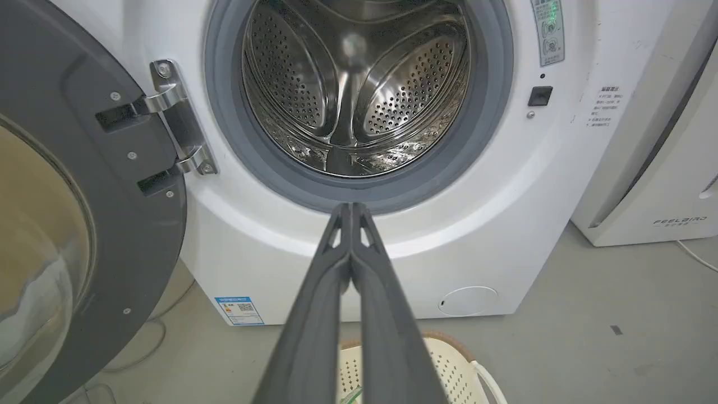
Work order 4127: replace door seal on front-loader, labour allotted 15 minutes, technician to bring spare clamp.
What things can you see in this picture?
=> A white front-loading washing machine with its door open, a cream basket, a gripper, a cable on the floor and part of another white appliance.
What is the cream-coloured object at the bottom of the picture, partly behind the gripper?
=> A plastic basket with holes and a handle
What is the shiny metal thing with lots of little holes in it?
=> A washing machine drum
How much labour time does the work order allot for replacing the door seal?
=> The work order allots 15 minutes of labour.
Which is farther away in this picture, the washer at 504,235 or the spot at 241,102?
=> The washer at 504,235.
